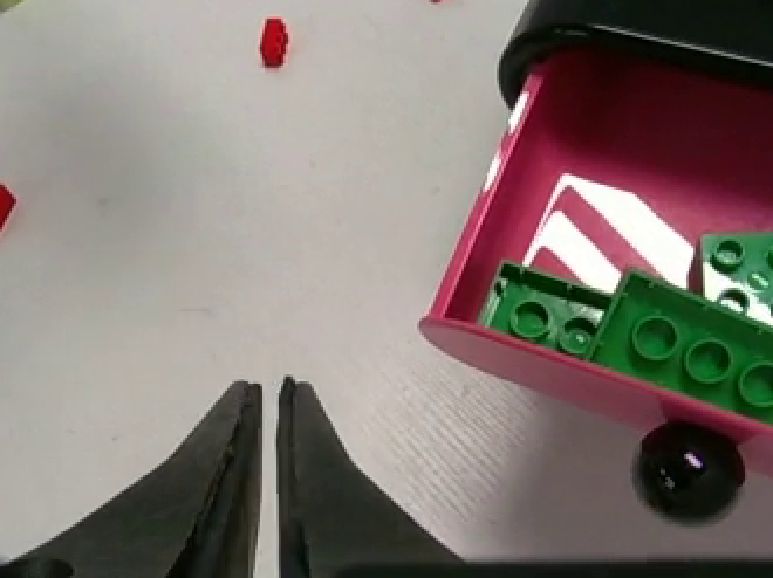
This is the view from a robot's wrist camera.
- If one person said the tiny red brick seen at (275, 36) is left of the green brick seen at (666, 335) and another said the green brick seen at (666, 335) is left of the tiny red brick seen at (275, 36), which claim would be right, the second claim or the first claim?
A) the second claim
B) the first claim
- B
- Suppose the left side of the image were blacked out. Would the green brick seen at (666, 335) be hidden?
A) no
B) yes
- A
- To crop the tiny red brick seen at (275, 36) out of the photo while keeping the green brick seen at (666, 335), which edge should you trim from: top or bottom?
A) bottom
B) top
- B
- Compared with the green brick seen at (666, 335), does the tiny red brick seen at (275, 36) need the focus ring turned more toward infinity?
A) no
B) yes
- B
